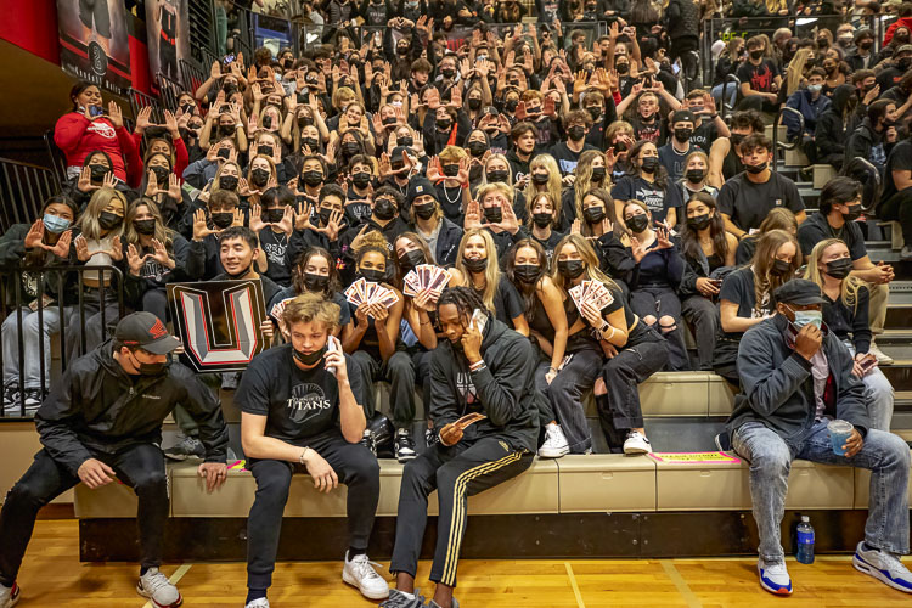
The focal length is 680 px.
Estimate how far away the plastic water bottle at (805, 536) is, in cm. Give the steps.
Edges: (804, 515), (804, 564)
Actual size ~ 24.1 cm
Size in pixels = 564 - 515 = 49 px
Distance from the camera = focal length * actual size / size in pixels = 680 * 24.1 / 49 = 334.4 cm
